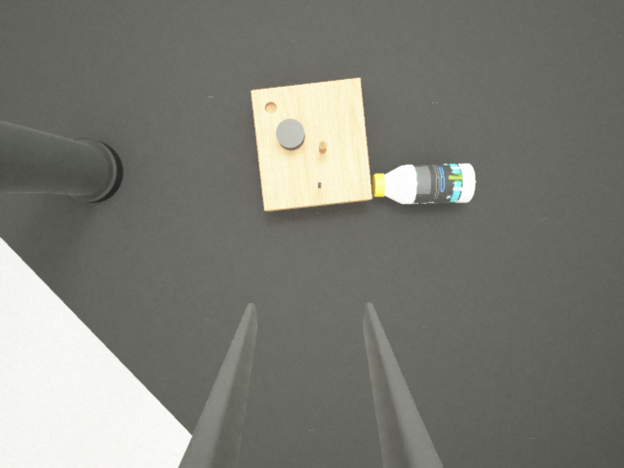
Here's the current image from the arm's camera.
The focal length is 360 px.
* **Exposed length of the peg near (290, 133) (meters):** 0.02m
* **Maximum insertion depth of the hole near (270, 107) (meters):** 0.01m
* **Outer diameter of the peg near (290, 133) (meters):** 0.04m
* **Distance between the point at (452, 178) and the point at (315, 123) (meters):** 0.19m
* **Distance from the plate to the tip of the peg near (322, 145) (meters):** 0.03m
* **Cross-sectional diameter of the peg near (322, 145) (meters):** 0.01m
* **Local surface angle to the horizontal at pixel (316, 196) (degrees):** 0°
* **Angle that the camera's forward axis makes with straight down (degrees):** 3°
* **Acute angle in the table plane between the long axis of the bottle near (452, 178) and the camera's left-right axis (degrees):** 1°
